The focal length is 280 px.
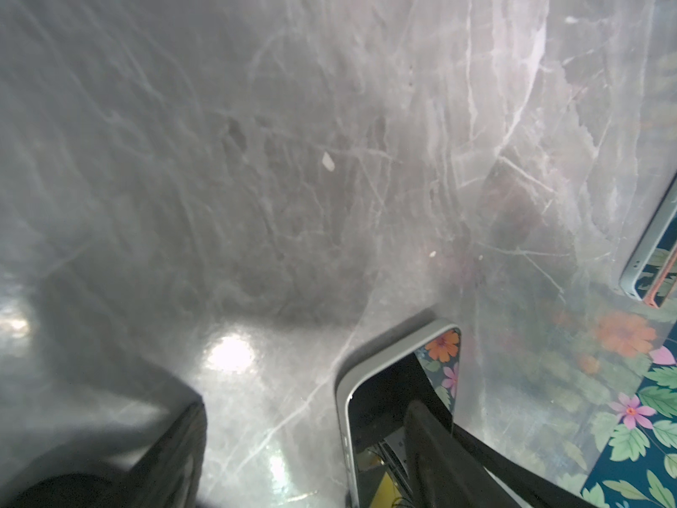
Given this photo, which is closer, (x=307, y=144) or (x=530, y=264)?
(x=307, y=144)

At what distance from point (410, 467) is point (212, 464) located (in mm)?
70

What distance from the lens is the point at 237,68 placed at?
6.9 cm

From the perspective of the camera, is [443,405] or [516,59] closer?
[516,59]

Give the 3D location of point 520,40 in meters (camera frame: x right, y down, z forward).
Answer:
(0.074, -0.082, 0.127)

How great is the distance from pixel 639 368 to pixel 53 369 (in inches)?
30.30

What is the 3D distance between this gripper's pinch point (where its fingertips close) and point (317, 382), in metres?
0.02

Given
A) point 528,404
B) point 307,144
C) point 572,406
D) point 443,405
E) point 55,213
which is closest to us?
point 55,213

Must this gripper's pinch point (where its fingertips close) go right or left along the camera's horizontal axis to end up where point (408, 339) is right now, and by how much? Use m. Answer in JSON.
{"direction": "right", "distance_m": 0.044}

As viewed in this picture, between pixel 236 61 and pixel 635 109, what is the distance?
0.27m

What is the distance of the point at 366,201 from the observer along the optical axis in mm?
105

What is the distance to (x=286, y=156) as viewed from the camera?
0.08 meters

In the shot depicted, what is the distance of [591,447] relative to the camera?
533mm

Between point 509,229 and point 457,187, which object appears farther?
point 509,229

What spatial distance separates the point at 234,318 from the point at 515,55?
0.15m

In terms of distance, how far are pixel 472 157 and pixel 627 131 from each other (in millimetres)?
163

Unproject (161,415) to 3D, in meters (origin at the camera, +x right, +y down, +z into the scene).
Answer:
(-0.055, 0.047, 0.082)

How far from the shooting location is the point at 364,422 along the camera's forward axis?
0.13 m

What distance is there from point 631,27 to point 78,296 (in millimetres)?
278

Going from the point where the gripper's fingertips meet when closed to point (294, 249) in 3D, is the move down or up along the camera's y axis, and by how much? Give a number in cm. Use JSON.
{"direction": "up", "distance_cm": 5.3}

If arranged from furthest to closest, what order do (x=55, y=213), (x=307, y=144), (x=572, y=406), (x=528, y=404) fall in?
(x=572, y=406), (x=528, y=404), (x=307, y=144), (x=55, y=213)

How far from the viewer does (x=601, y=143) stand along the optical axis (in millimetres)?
198

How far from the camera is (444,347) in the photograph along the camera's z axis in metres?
0.15

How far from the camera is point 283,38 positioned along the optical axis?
0.07 m

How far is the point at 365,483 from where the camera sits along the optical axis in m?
0.14

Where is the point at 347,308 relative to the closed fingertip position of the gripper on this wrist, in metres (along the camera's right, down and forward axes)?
(0.014, -0.031, 0.022)

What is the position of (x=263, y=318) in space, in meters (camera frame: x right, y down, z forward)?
(-0.026, 0.020, 0.093)
